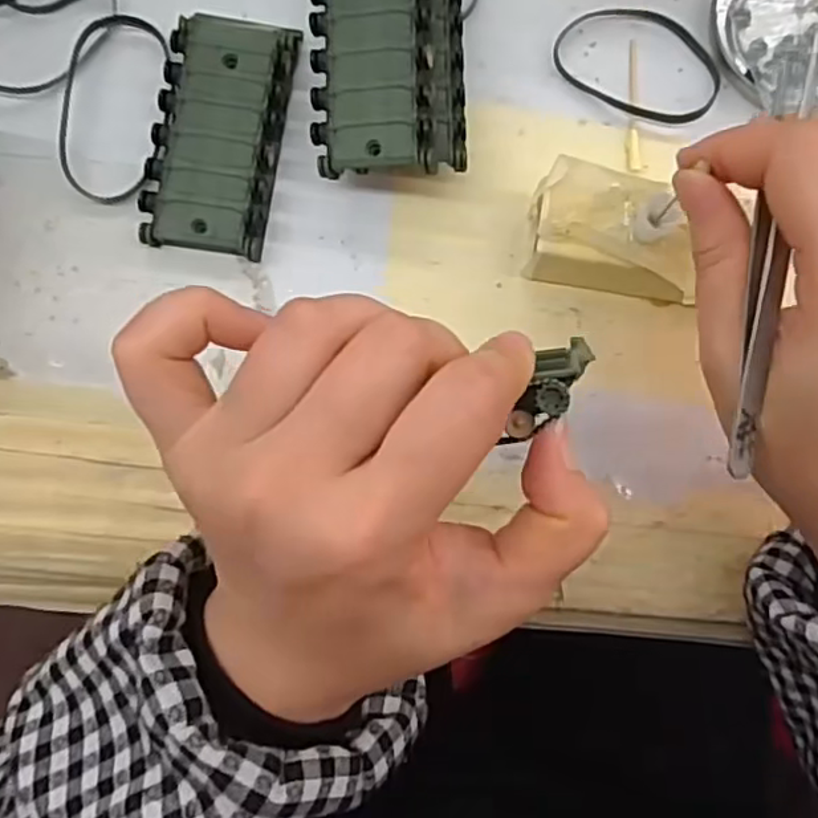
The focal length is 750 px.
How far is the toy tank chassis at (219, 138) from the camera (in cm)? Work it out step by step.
Endpoints: (235, 19), (193, 250)
True size ≈ 9.0 cm
Size in the image = √((235 - 193)² + (250 - 19)²) = 235 px
Distance = focal length × true size / size in the image = 750 × 9.0 / 235 = 28.7 cm
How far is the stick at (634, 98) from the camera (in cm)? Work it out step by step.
Endpoints: (630, 39), (635, 174)
True size ≈ 5.6 cm
Size in the image = √((635 - 630)² + (174 - 39)²) = 135 px
Distance = focal length × true size / size in the image = 750 × 5.6 / 135 = 31.1 cm
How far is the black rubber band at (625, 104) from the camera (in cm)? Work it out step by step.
Endpoints: (563, 26), (714, 102)
True size ≈ 7.1 cm
Size in the image = √((714 - 563)² + (102 - 26)²) = 169 px
Distance = focal length × true size / size in the image = 750 × 7.1 / 169 = 31.5 cm
